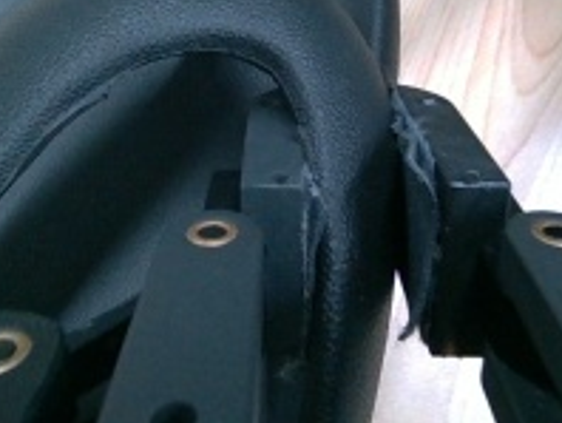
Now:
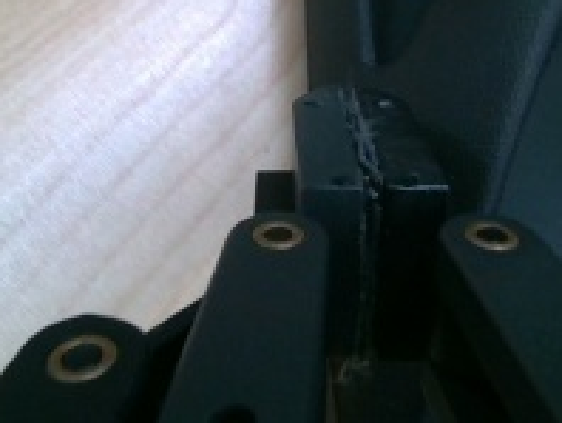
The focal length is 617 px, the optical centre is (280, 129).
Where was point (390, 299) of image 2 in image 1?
moved
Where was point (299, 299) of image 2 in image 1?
on the gripper
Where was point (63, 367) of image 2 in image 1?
on the gripper
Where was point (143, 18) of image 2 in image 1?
out of view
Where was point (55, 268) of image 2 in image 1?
out of view
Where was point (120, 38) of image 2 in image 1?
out of view
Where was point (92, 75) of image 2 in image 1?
out of view
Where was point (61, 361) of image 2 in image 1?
on the gripper
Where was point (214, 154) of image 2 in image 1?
out of view
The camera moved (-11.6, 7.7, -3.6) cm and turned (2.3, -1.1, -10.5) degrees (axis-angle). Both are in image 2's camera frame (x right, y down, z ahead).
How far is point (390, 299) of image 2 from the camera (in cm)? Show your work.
In image 1: it moved, so can't triangulate
Estimated depth: about 8.0 cm
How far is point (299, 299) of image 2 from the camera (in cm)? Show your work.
In image 1: it moves with the camera, so can't triangulate
Estimated depth: about 6.3 cm
